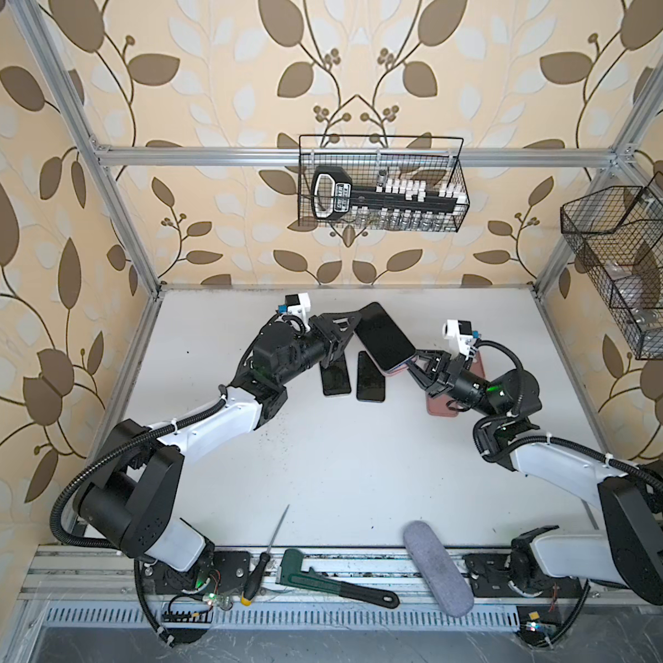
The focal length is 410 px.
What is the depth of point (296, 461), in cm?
90.0
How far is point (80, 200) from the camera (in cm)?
91.7
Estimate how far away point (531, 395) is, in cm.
61.6
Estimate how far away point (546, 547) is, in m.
0.64
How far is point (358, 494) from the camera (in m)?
0.85
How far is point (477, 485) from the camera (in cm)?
85.2
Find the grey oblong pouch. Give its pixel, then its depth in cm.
(431, 561), 73.4 cm
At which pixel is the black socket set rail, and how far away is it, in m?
(334, 192), 0.842 m
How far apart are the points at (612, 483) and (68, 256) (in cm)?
101.8
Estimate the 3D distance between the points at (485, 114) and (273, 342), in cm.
68.9
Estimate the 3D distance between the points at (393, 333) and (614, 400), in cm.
63.4
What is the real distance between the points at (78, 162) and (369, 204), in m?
0.66
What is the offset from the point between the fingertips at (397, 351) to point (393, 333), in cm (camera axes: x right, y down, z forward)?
-0.6, -3.2, 0.8
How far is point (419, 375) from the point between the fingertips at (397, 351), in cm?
5.9
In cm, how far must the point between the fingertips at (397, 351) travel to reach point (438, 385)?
9.5
